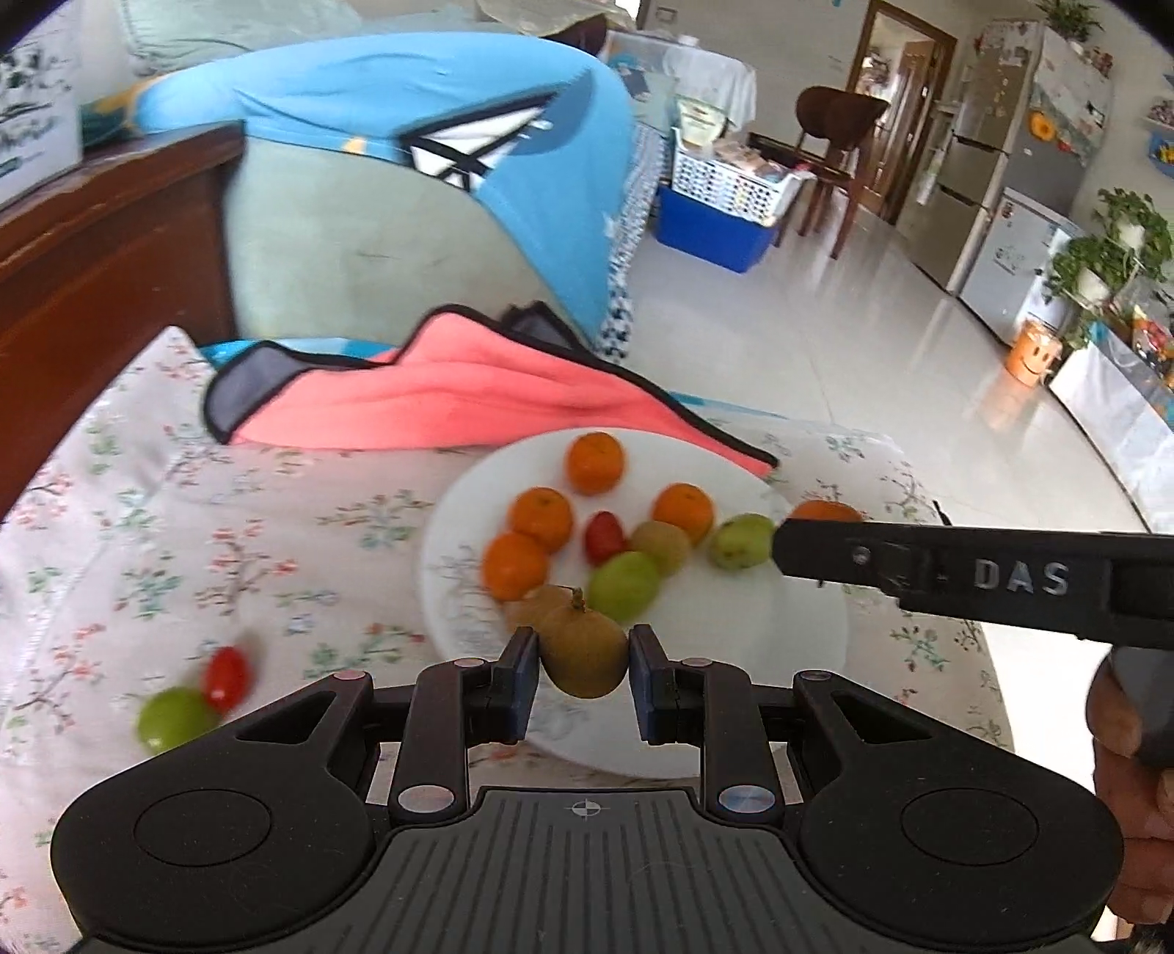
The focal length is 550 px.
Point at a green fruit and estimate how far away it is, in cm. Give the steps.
Position in the image: (625, 584)
Opposite edges: (606, 562), (642, 612)
Apparent size = √((642 - 606)² + (612 - 562)²) = 62 px
Actual size ≈ 2.7 cm
Depth = focal length × actual size / apparent size = 550 × 2.7 / 62 = 24.0 cm
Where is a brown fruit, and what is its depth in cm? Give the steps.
Position in the image: (580, 643)
Opposite edges: (547, 615), (617, 685)
Apparent size = √((617 - 547)² + (685 - 615)²) = 99 px
Actual size ≈ 2.7 cm
Depth = focal length × actual size / apparent size = 550 × 2.7 / 99 = 15.0 cm
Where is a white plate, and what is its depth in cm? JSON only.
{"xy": [760, 621], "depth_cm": 25.5}
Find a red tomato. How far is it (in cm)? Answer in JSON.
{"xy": [226, 677], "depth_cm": 17.6}
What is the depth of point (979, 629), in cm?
28.5
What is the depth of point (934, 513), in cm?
36.8
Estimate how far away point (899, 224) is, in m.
3.12
